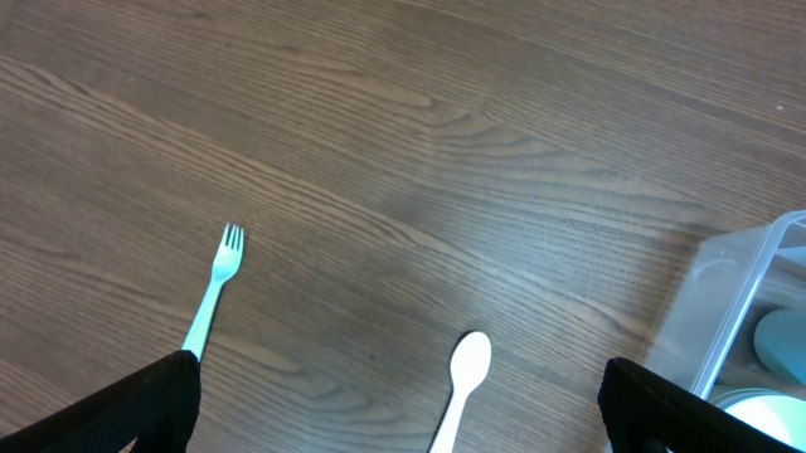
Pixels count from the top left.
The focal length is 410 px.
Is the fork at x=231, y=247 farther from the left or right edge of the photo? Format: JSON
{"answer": "right"}
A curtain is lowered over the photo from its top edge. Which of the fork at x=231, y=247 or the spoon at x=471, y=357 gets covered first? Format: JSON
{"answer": "the fork"}
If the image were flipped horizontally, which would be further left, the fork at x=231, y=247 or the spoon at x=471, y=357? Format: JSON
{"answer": "the spoon"}
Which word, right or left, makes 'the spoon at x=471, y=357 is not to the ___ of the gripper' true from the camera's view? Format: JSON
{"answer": "left"}
